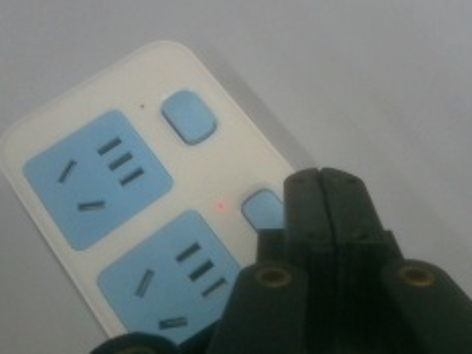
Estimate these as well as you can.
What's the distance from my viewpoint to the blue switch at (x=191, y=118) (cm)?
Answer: Approx. 14.0 centimeters
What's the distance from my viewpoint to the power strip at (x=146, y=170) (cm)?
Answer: Approx. 13.4 centimeters
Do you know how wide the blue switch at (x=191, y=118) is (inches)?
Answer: Approx. 0.5 inches
